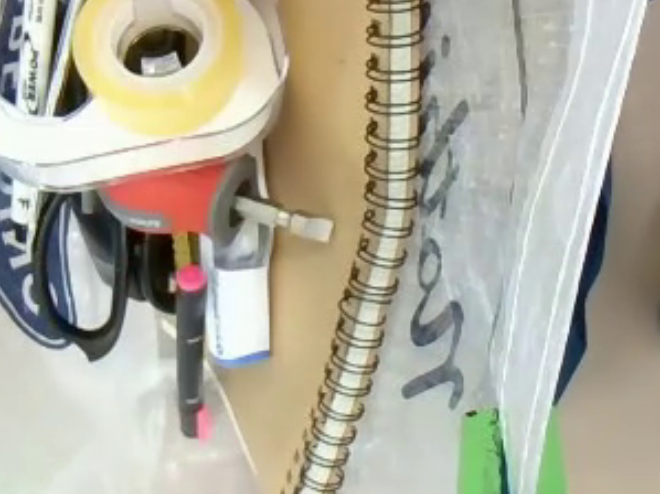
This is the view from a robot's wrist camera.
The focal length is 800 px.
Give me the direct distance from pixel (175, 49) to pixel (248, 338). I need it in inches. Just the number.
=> 2.9
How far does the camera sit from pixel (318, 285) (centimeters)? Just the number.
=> 17.6
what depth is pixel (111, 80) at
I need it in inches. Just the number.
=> 6.2
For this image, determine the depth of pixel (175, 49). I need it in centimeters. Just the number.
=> 16.8
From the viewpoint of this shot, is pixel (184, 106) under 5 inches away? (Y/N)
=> N
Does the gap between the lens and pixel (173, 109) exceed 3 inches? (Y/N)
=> Y
